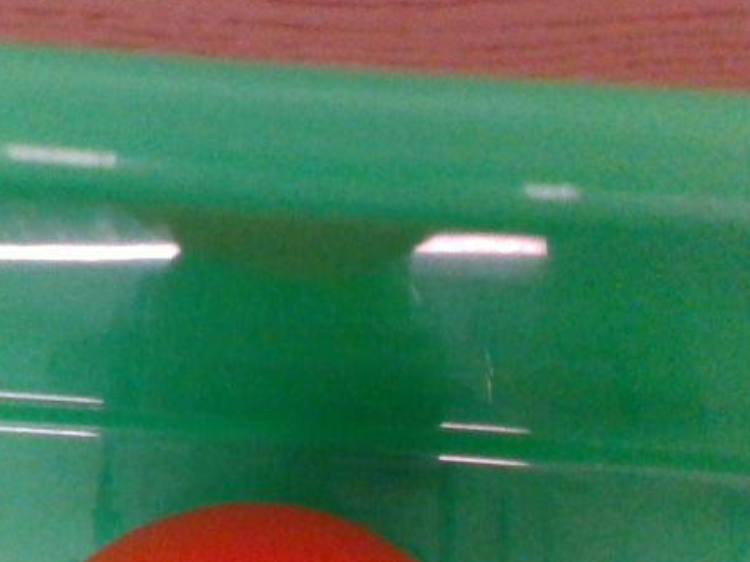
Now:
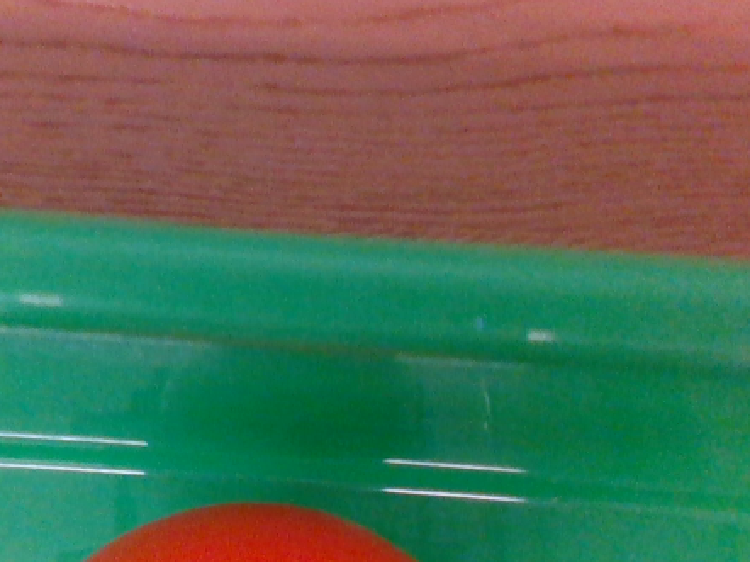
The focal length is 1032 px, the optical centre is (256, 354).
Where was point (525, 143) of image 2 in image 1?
[562, 62]
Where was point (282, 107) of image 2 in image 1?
[288, 22]
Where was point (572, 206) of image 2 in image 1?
hidden
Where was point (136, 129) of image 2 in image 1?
[123, 47]
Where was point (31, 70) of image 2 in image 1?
out of view
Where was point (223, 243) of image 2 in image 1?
[222, 78]
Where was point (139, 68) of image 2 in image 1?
out of view
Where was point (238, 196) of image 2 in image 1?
hidden
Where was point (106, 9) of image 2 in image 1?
out of view
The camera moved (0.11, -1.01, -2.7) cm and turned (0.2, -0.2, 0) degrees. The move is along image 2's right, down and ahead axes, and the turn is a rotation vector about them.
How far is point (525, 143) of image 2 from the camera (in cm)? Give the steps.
Same point in image 1: (562, 62)
Lens distortion: small
With the camera's turn undone = (562, 62) rotated by (-0.2, 0.2, 0) degrees = (566, 66)
Shift in y = 66 - 143 = -77 px
Pixels from centre = 66 - 354 = -288 px
Depth = (focal length * move down - pixels from centre * move ahead) / shift = (1032 * (-1.01) - (-288) * (-2.7)) / (-77) = (-1042.32 - 777.6) / (-77) = -1819.92 / (-77) = 23.6 cm
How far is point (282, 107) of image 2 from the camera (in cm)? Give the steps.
Same point in image 1: (288, 22)
Lens distortion: small
With the camera's turn undone = (288, 22) rotated by (-0.2, 0.2, 0) degrees = (292, 26)
Shift in y = 26 - 107 = -81 px
Pixels from centre = 26 - 354 = -328 px
Depth = (focal length * move down - pixels from centre * move ahead) / shift = (1032 * (-1.01) - (-328) * (-2.7)) / (-81) = (-1042.32 - 885.6) / (-81) = -1927.92 / (-81) = 23.8 cm
